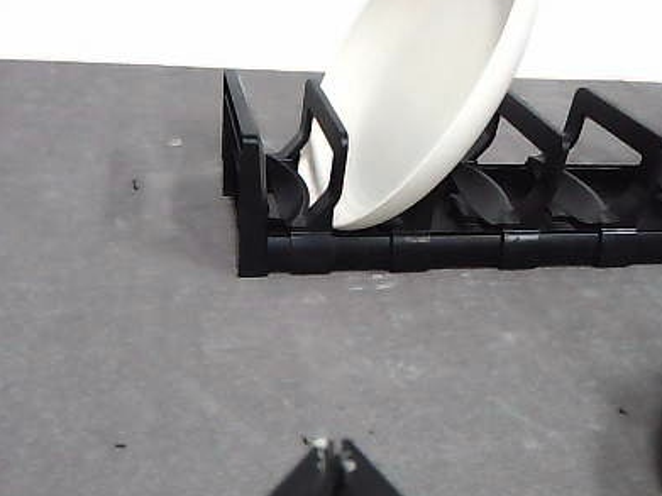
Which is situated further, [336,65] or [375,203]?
[336,65]

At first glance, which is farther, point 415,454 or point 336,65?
point 336,65

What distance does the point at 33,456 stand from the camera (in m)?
0.286

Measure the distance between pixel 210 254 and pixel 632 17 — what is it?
0.604 meters

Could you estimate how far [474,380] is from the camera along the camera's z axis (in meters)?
0.356

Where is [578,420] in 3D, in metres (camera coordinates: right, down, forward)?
(0.110, 0.077, 0.337)

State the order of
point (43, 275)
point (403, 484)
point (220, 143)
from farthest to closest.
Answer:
point (220, 143)
point (43, 275)
point (403, 484)

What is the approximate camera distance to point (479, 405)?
1.117ft

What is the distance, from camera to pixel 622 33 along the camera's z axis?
84.0 cm

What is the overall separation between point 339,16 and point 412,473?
561mm

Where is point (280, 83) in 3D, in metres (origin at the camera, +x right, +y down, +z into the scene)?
(-0.047, -0.152, 0.732)

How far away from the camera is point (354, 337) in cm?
37.7

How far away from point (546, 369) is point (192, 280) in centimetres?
18.8

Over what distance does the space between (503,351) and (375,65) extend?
22.2cm

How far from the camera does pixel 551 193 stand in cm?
45.5

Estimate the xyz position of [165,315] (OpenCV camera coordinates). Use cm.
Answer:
(-8.2, 3.3, 37.8)

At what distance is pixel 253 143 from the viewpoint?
0.398 metres

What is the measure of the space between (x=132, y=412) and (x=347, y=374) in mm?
97

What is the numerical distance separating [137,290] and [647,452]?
0.254 meters

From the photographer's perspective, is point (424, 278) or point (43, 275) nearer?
point (43, 275)

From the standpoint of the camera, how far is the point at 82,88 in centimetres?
66.3

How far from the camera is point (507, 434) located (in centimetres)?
32.4

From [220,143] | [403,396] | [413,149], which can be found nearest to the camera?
[403,396]
